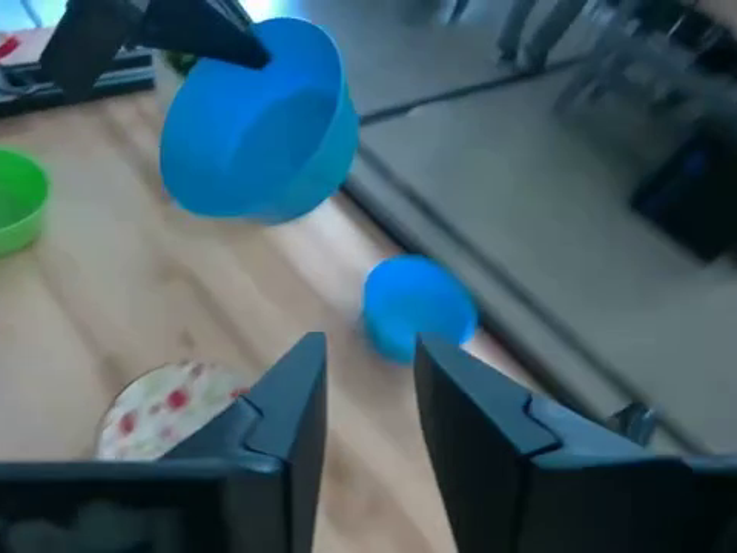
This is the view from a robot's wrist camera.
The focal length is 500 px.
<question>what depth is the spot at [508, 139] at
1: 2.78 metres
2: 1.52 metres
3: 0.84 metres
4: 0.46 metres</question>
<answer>1: 2.78 metres</answer>
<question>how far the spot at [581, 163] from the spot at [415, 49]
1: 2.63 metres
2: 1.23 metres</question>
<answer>2: 1.23 metres</answer>
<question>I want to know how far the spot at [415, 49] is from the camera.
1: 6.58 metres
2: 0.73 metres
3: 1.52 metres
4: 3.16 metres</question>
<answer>4: 3.16 metres</answer>
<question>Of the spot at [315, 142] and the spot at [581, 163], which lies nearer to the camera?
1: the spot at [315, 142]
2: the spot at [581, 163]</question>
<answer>1: the spot at [315, 142]</answer>
